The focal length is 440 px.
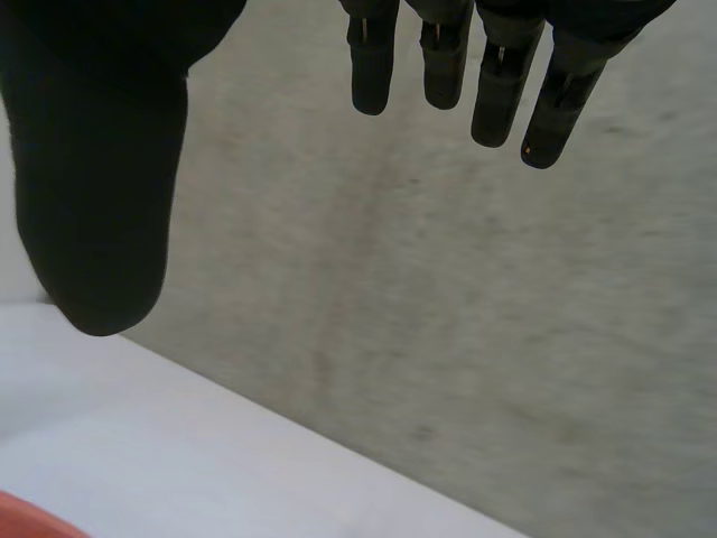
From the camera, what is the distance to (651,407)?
569 millimetres

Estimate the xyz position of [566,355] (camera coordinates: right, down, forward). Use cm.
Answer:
(29.0, 12.4, 60.1)

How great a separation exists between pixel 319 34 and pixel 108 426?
655 mm

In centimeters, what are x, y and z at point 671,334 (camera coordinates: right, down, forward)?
(40.9, 8.9, 56.4)

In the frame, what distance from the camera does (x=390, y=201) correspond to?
2.233 feet

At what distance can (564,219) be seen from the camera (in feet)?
1.987

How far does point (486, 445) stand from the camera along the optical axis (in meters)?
0.630

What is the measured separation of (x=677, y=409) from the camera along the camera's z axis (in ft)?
1.839

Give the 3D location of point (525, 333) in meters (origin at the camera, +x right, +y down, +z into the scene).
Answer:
(0.240, 0.095, 0.618)

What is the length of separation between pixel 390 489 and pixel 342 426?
0.403ft

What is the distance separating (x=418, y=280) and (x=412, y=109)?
0.858 feet

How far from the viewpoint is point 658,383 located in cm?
56.8

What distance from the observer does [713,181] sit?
1.819 ft

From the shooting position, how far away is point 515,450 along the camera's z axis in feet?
2.027

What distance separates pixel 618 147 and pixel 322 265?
0.454 meters

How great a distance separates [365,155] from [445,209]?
152 mm

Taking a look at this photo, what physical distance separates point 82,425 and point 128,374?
16.4cm

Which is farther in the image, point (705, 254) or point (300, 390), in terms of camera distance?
point (300, 390)

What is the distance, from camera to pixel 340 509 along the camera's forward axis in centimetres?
53.1

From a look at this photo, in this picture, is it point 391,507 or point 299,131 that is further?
point 299,131
